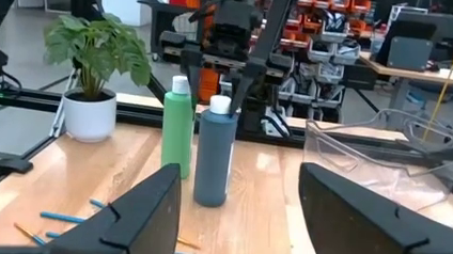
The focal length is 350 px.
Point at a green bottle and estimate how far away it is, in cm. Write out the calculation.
Position in the image: (178, 118)
Opposite edges: (162, 126), (192, 127)
Size in the image = sqrt((192 - 162)^2 + (127 - 126)^2) = 30 px
True size ≈ 4.6 cm
Depth = focal length * true size / size in the image = 350 * 4.6 / 30 = 53.7 cm
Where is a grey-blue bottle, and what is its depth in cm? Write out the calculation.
Position in the image: (217, 122)
Opposite edges: (197, 149), (232, 153)
Size in the image = sqrt((232 - 197)^2 + (153 - 149)^2) = 35 px
True size ≈ 4.8 cm
Depth = focal length * true size / size in the image = 350 * 4.8 / 35 = 48.0 cm
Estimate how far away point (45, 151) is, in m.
0.609
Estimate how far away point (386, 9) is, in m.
4.425
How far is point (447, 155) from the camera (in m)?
0.657
